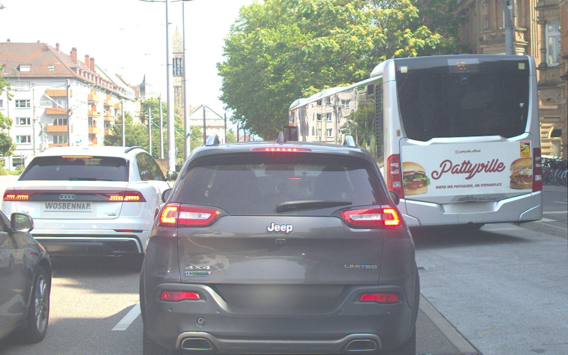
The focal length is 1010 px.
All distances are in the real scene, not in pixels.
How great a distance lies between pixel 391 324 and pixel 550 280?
6442 mm

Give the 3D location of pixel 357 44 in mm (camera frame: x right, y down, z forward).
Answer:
(4620, -7815, 61760)

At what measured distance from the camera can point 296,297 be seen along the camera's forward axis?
616 cm

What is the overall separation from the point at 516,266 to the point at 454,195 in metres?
2.42

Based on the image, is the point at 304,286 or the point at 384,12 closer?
the point at 304,286

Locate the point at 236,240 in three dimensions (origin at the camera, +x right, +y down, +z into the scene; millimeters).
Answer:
(-275, 394, 6085)

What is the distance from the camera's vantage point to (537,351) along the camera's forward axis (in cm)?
800

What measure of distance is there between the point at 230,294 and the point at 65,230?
6.77 meters

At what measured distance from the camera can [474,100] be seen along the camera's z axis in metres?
15.6

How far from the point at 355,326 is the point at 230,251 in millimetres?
877

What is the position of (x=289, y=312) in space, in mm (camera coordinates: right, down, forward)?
(46, 831, 6114)

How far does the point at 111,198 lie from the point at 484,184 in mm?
6052

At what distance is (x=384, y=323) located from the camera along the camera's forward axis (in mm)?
6084

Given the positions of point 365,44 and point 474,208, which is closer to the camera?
point 474,208

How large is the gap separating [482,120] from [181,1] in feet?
102

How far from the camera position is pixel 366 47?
6178 cm

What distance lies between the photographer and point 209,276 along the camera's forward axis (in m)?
6.16

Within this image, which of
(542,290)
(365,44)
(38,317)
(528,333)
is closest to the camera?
(38,317)

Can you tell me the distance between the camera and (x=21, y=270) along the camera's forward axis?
7379 millimetres

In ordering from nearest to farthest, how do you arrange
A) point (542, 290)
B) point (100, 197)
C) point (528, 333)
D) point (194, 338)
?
1. point (194, 338)
2. point (528, 333)
3. point (542, 290)
4. point (100, 197)

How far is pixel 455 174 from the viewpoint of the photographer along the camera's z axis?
15530 millimetres

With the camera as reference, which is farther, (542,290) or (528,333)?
(542,290)

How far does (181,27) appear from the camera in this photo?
148 ft
